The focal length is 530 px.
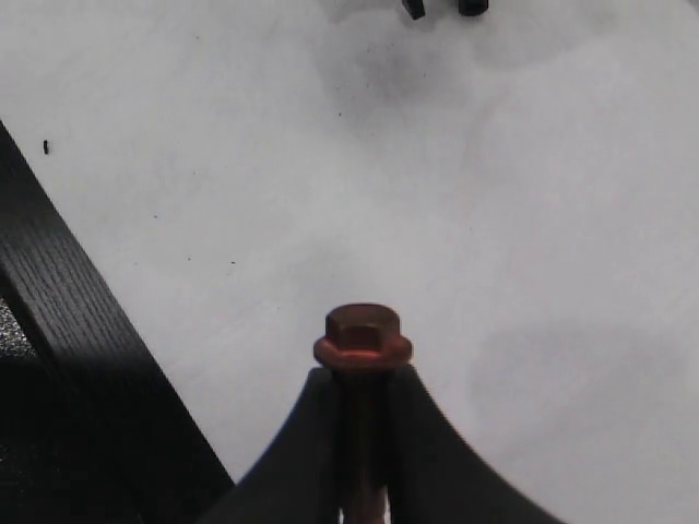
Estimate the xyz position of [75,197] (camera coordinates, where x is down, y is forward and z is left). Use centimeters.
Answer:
(-2.3, 29.7, 15.4)

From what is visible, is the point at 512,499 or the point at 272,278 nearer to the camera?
the point at 512,499

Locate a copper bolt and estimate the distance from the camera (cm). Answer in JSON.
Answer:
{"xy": [363, 336], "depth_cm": 9.7}

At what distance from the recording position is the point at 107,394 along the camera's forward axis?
0.923ft

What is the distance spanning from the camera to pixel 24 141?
0.981 ft

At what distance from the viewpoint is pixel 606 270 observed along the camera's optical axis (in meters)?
0.32

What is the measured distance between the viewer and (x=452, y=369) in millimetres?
303

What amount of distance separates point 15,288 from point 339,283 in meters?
0.17

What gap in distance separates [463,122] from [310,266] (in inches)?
5.01

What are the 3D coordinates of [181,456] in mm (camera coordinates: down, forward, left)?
(113, 280, 91)

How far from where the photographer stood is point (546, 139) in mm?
330

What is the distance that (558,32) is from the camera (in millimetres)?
341

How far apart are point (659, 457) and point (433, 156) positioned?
0.706ft

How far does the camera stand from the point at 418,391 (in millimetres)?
101

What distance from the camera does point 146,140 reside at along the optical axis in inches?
12.03

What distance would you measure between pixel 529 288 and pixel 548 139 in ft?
0.30

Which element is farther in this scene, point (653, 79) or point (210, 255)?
point (653, 79)
